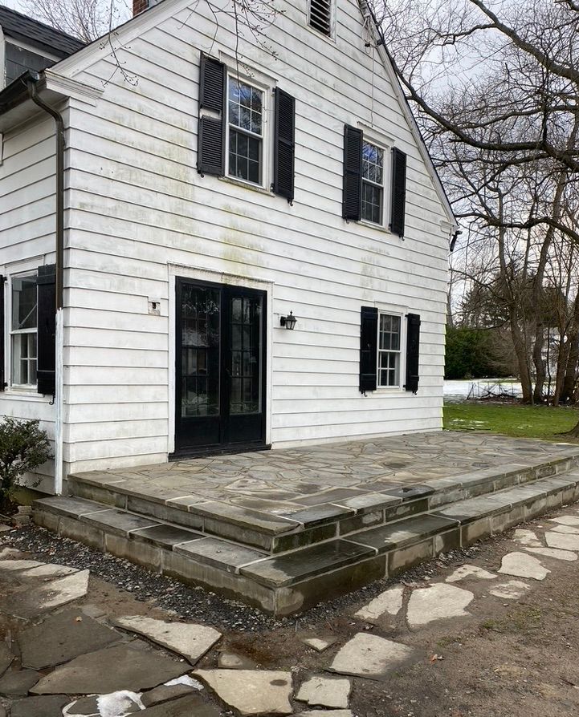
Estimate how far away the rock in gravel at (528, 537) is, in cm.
524.6
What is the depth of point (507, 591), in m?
3.965
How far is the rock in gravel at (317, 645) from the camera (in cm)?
310.2
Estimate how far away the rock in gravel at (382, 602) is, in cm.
360.7
